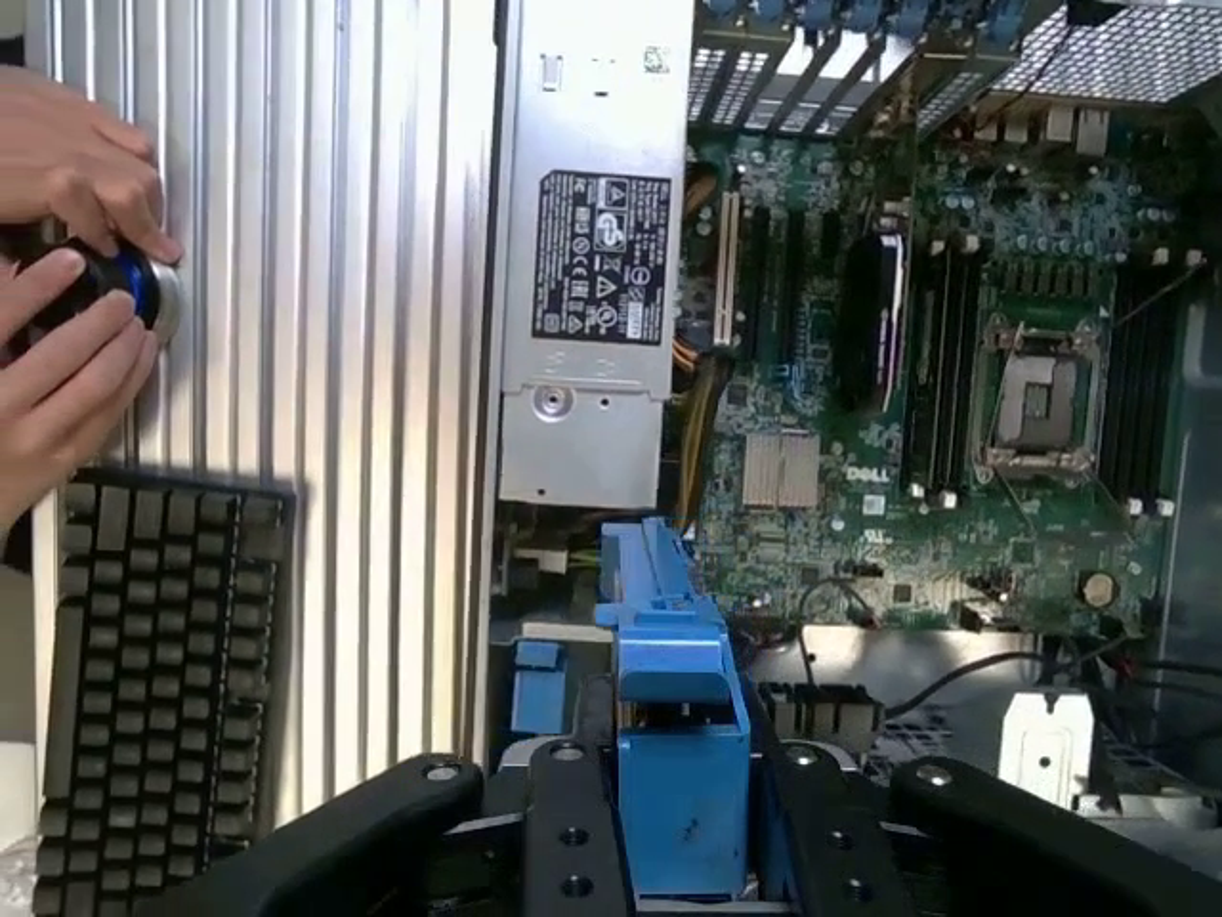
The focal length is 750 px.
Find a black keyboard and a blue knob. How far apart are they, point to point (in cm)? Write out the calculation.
Black keyboard: pixel (163, 671), depth ~ 43.2 cm
Blue knob: pixel (132, 287), depth ~ 41.6 cm
Offset in the image plane ~ 21.9 cm
Depth offset = 43.2 - 41.6 = 1.6 cm
Straight-line distance = sqrt(offset in the image plane**2 + depth offset**2) = sqrt(21.9**2 + 1.6**2) = 22.0 cm
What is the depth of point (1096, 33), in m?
0.320
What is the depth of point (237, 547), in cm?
43.7
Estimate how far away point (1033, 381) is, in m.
0.450
